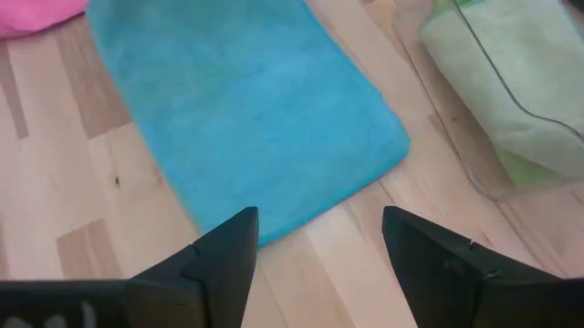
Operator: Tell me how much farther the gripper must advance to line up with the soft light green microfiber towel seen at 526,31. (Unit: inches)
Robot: 7.8 in
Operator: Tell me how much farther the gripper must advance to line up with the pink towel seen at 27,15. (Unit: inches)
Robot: 9.3 in
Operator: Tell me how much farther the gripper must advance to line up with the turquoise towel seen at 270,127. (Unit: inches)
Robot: 6.7 in
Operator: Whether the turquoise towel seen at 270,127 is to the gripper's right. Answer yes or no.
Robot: No
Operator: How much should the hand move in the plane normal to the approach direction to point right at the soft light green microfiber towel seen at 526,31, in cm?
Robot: 20.1 cm to the right, then 7.6 cm up
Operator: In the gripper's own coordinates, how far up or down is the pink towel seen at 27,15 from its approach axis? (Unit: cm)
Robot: 9.3 cm up
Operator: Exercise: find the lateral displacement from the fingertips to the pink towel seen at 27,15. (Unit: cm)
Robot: 28.0 cm to the left
